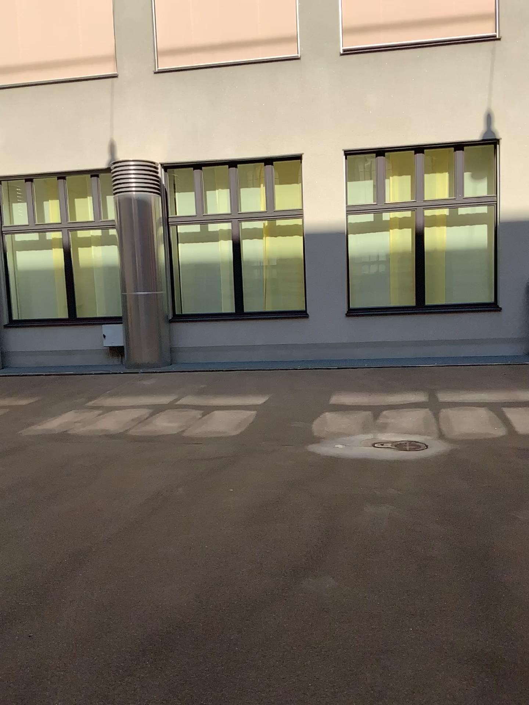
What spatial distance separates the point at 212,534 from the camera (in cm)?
345

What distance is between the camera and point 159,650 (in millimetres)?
2316

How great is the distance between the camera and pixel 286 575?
290 centimetres

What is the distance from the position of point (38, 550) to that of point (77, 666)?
124 cm

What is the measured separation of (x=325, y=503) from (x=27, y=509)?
202cm

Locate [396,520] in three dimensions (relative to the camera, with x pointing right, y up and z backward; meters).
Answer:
(0.80, -1.04, -3.59)

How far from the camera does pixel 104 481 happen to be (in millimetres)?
4543

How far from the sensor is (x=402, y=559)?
305 centimetres

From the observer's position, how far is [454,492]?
401 centimetres

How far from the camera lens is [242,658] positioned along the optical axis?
224 cm

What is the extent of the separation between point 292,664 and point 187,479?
247 centimetres

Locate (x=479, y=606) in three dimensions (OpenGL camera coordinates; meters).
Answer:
(0.93, -1.11, -2.56)

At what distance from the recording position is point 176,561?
10.2 ft

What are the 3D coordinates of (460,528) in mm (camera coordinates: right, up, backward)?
(1127, -1033, -3404)

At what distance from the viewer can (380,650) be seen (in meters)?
2.27
